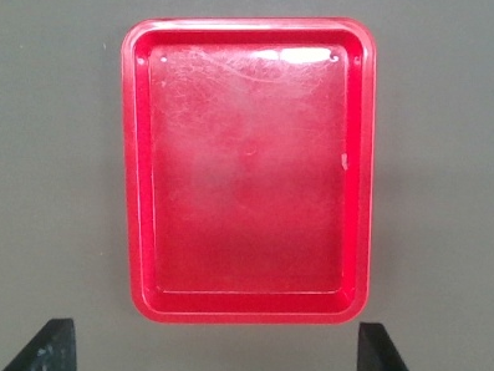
lateral/vertical alignment correction for the plain red tray at 248,112
Answer:
0.3 inches to the right and 2.6 inches up to line up with the plain red tray at 248,112.
Is the plain red tray at 248,112 beyond where the jaws end up after a 10 inches advance along their pointing direction? True or false?
Answer:
True.
